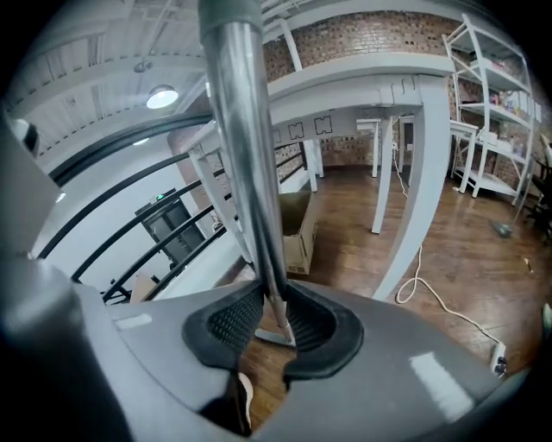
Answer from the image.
**Estimate depth: the spot at pixel (216,204). (Unit: millimetres)**
Roughly 487 mm.

